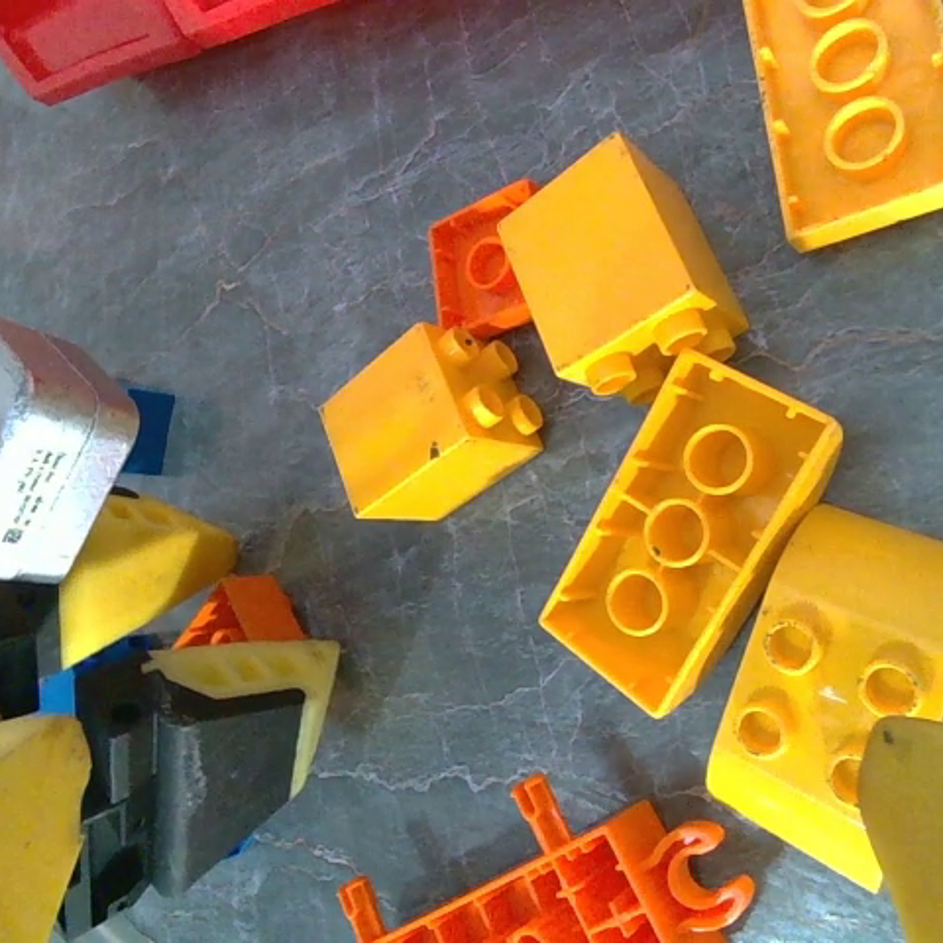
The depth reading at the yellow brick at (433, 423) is 6.7 inches.
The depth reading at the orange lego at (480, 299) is 7.7 inches.
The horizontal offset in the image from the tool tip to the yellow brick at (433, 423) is 0.4 inches to the left.
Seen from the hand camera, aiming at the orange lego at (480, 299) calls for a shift up.
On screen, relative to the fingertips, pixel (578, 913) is lower.
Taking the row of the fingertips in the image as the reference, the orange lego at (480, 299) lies above it.
